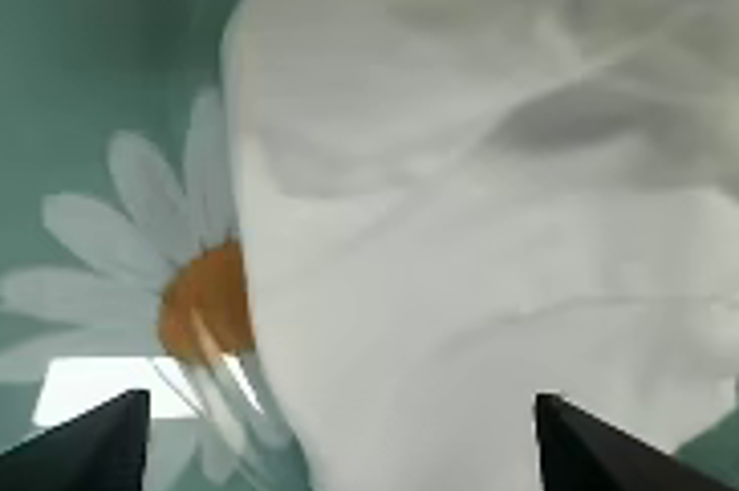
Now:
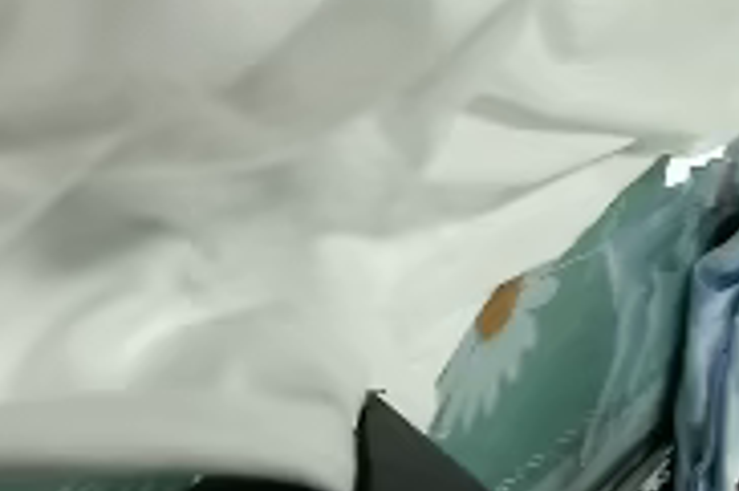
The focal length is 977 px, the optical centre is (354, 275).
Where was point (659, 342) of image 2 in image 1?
out of view
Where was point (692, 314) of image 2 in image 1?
out of view
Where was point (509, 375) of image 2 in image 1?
out of view
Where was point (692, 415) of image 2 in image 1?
out of view
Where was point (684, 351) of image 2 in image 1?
out of view
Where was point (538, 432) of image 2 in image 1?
out of view
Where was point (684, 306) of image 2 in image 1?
out of view
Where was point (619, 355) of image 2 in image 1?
out of view
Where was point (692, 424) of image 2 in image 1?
out of view
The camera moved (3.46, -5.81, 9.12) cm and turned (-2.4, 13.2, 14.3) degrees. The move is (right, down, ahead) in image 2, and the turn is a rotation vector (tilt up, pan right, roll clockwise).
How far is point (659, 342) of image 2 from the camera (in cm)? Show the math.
Match in image 1: out of view, so can't triangulate
Depth: about 67.4 cm
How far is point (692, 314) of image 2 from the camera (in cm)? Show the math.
Match in image 1: out of view, so can't triangulate
Depth: about 72.4 cm
